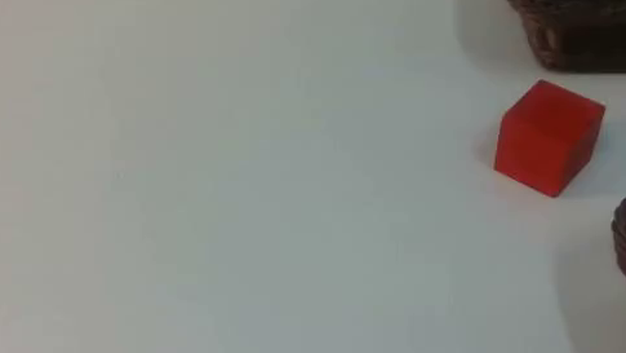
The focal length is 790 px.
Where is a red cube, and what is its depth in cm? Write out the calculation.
Pixel: (550, 139)
Edges: (523, 184), (570, 90)
Size in the image = √((570 − 523)² + (184 − 90)²) = 105 px
Physical size ≈ 6.8 cm
Distance from the camera = focal length × physical size / size in the image = 790 × 6.8 / 105 = 51.2 cm
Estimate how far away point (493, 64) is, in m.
0.635
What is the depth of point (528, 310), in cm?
48.0
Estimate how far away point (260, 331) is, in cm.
47.9
